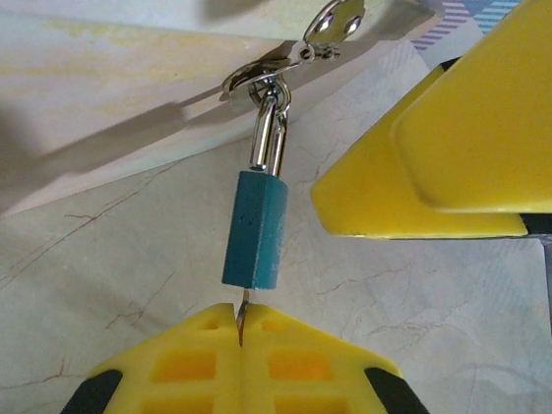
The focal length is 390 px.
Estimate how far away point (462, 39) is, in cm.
58.1
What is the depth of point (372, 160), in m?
0.10
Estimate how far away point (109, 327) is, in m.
0.10
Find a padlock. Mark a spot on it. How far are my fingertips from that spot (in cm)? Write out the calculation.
Where the fingertips would meet: pixel (241, 328), depth ≈ 9.3 cm
Padlock: pixel (256, 235), depth ≈ 8.3 cm
Forward = object depth - fingertip depth = 8.3 - 9.3 = -1.0 cm
Right of the fingertips ≈ 0.3 cm
Down from the fingertips ≈ -2.4 cm
Distance = √(forward² + right² + down²) = √((-1.0)² + 0.3² + (-2.4)²) = 2.6 cm
